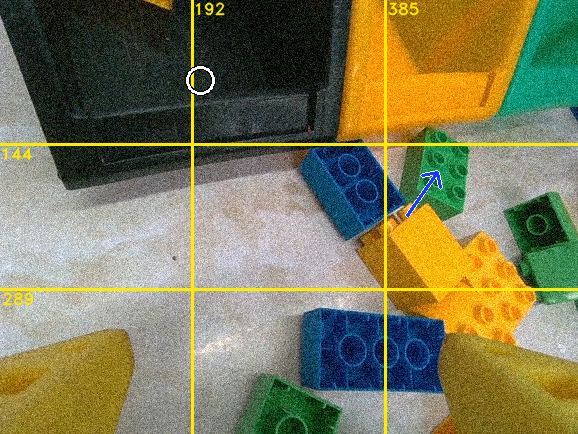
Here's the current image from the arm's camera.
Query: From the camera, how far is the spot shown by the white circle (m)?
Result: 0.195 m.
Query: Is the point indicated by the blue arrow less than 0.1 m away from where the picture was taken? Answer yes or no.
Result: no
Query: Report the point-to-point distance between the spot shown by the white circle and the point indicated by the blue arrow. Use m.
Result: Somewhere around 0.143 m.
